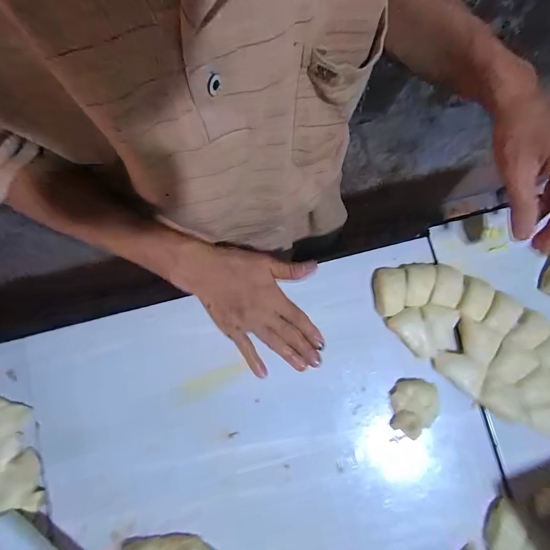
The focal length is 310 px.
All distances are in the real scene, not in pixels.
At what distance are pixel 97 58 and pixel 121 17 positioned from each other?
0.088 feet

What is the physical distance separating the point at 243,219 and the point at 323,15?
0.203 meters

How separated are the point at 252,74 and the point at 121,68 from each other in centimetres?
8.7

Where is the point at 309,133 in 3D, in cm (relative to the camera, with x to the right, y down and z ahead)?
(3.7, -14.0, 33.0)

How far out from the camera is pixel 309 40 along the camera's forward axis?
9.83 inches

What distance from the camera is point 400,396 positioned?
0.332 meters

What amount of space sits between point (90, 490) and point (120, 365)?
0.139 m

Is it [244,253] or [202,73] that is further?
[244,253]

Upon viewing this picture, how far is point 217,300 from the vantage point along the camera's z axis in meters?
0.340

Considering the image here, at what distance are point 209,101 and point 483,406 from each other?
1.311ft

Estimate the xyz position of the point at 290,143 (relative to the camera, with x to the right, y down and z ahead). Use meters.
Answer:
(0.017, -0.129, 0.328)

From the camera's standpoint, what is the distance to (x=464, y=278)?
348 mm

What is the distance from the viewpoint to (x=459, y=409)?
0.325 metres

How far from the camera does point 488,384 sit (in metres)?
0.323

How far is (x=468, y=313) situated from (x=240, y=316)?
0.255 metres

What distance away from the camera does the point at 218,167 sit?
0.303 m

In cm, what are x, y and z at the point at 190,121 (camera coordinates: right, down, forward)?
(-6.2, -11.3, 25.2)

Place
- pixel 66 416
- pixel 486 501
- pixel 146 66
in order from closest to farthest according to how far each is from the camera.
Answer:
pixel 146 66, pixel 486 501, pixel 66 416

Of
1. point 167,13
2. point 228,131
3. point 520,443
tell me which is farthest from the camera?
point 520,443

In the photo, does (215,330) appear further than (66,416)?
Yes

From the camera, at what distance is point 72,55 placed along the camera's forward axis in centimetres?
19.5

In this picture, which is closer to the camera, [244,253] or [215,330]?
[244,253]

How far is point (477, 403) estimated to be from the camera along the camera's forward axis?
1.070 feet
